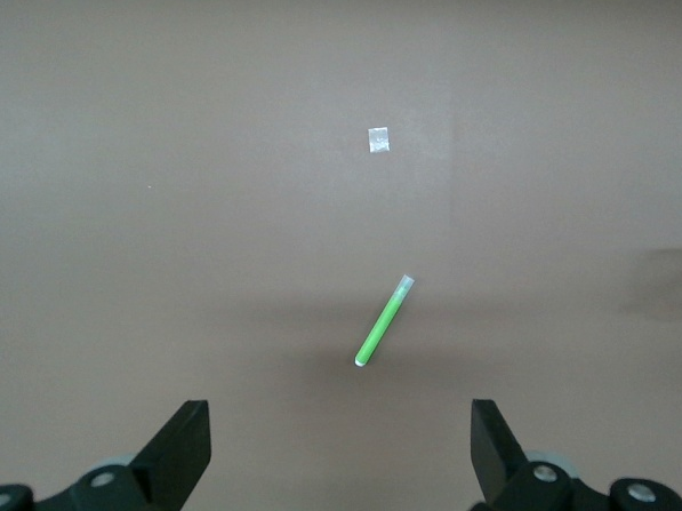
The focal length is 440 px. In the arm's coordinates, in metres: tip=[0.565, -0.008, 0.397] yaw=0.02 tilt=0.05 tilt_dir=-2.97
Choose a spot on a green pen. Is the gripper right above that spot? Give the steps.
Green pen: at (379, 328)
Spot straight below the gripper: (377, 259)
Gap right in the picture ≈ 0.001 m
Gap up in the picture ≈ -0.087 m
Picture right, in the arm's axes = (cos(yaw), sin(yaw)) = (cos(0.02), sin(0.02)) = (1.000, 0.020)
Picture up, in the arm's axes = (-sin(yaw), cos(yaw)) = (-0.020, 1.000)
Move = gap right * picture right + gap up * picture up = 0.001 * (1.000, 0.020) + (-0.087) * (-0.020, 1.000) = (0.003, -0.087) m
Target = tip + move = (0.565, -0.008) + (0.003, -0.087) = (0.568, -0.095) m
Distance to move = sqrt(0.003^2 + (-0.087)^2) = 0.087 m
Lined up (within 0.02 m)? 0.087 >= 0.02, so no
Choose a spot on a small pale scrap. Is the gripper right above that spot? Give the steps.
Small pale scrap: at (377, 134)
Spot straight below the gripper: (377, 259)
Gap right in the picture ≈ 0.003 m
Gap up in the picture ≈ 0.157 m
Picture right, in the arm's axes = (cos(yaw), sin(yaw)) = (cos(0.02), sin(0.02)) = (1.000, 0.020)
Picture up, in the arm's axes = (-sin(yaw), cos(yaw)) = (-0.020, 1.000)
Move = gap right * picture right + gap up * picture up = 0.003 * (1.000, 0.020) + 0.157 * (-0.020, 1.000) = (0.000, 0.157) m
Target = tip + move = (0.565, -0.008) + (0.000, 0.157) = (0.565, 0.149) m
Distance to move = sqrt(0.000^2 + 0.157^2) = 0.157 m
Lined up (within 0.02 m)? 0.157 >= 0.02, so no
